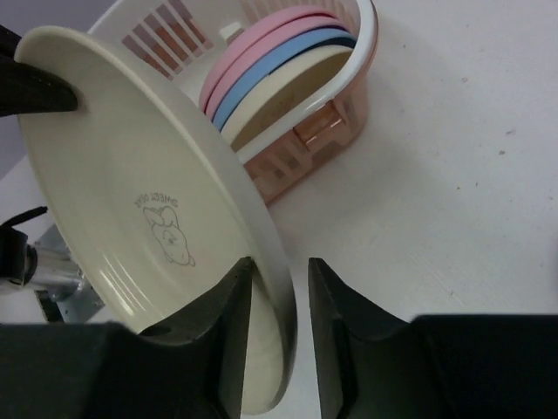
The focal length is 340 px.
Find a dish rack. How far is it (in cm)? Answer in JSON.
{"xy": [179, 37], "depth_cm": 52.2}
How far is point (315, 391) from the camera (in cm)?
39.5
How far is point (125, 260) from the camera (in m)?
0.226
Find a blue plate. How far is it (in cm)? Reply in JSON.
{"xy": [320, 37], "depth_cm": 29.4}
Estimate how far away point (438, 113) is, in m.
0.431
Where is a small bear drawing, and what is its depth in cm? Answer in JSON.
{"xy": [163, 222], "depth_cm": 19.3}
